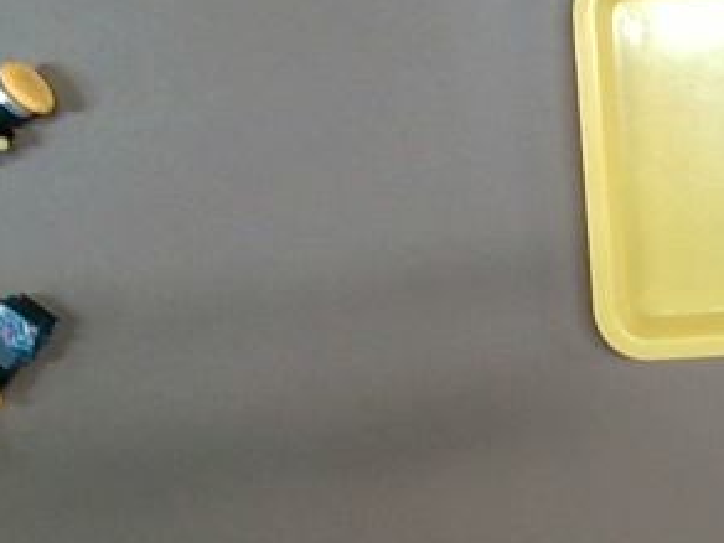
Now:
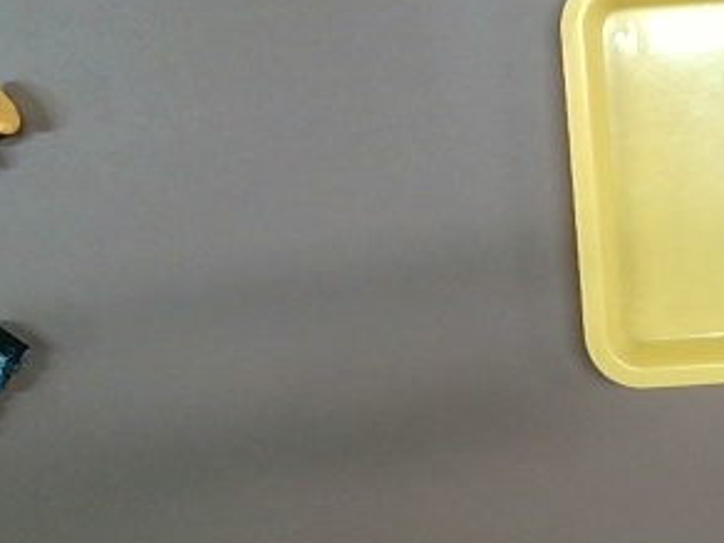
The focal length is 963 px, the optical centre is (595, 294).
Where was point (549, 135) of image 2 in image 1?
[560, 117]
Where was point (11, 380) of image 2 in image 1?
[41, 351]
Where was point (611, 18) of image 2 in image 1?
[620, 5]
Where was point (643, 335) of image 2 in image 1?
[649, 310]
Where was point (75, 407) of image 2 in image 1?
[103, 378]
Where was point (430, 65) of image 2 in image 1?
[447, 50]
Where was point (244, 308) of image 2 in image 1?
[266, 282]
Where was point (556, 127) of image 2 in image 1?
[567, 110]
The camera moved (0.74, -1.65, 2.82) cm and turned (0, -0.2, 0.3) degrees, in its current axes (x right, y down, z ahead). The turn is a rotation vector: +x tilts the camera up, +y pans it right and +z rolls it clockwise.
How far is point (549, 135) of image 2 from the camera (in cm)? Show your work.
Same point in image 1: (560, 117)
Lens distortion: small
With the camera's turn undone = (560, 117) rotated by (0, 0.2, -0.3) degrees = (562, 117)
Disparity in y = 117 - 135 = -18 px
Pixels from centre = 117 - 294 = -177 px
Depth = (focal length * move down - pixels from centre * move ahead) / disparity = (963 * (-1.65) - (-177) * 2.82) / (-18) = (-1588.95 - (-499.14)) / (-18) = -1089.81 / (-18) = 60.5 cm
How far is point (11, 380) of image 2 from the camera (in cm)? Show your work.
Same point in image 1: (41, 351)
Lens distortion: too large to triangulate
Depth: about 65.7 cm
